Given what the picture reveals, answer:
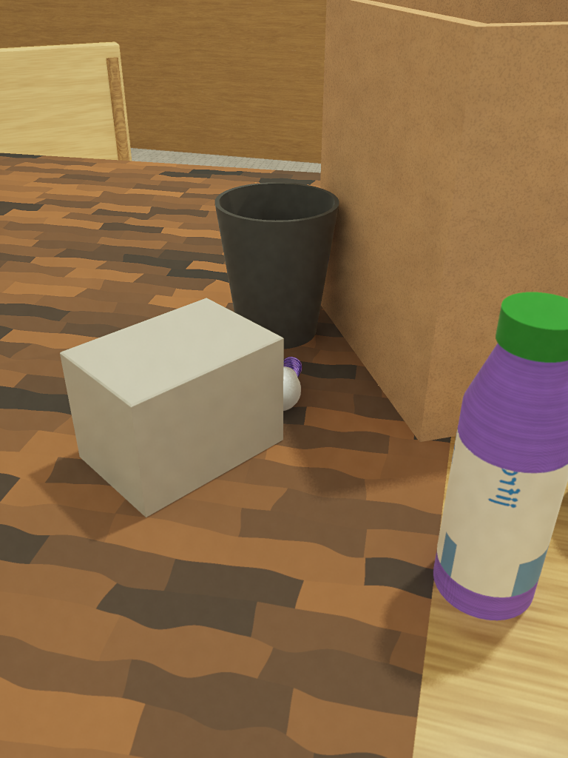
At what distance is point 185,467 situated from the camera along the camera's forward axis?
36.1cm

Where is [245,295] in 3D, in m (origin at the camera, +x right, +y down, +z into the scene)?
(-0.027, -0.058, 0.484)

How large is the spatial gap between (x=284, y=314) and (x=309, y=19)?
11.463 feet

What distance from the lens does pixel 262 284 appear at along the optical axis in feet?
1.544

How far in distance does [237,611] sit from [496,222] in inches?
8.82

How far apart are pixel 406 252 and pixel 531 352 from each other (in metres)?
0.163

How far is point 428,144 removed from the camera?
0.350 metres

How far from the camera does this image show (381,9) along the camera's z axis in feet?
1.249

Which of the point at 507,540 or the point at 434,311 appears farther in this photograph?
the point at 434,311

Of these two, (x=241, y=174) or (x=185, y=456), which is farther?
(x=241, y=174)

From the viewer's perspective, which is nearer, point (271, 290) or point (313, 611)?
point (313, 611)

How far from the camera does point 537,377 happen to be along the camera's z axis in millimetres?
247

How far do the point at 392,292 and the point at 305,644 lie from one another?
215mm

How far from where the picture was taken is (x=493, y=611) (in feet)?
0.987

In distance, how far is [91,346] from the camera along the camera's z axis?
36.5 centimetres

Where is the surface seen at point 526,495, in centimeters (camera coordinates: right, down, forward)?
(9.3, 4.4, 26.5)

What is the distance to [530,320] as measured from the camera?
9.52 inches
